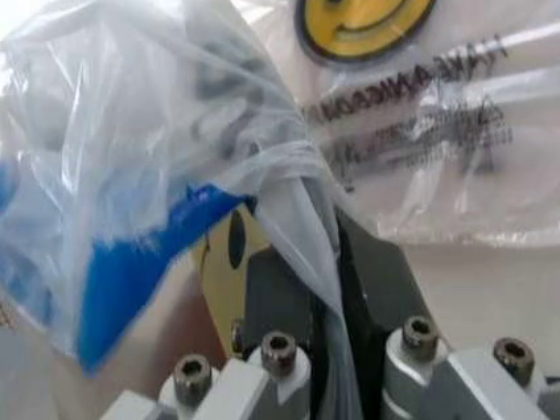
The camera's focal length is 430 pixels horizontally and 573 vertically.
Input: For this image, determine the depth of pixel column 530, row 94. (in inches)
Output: Depth: 13.4 inches.
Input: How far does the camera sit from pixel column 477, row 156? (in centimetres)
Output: 37.6 centimetres or so.
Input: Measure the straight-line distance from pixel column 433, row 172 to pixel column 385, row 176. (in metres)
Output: My estimate is 0.049 metres.
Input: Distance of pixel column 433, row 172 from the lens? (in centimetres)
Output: That's 40.5 centimetres.
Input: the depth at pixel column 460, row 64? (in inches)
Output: About 14.4 inches from the camera.
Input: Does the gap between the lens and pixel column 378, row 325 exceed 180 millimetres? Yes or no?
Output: No.
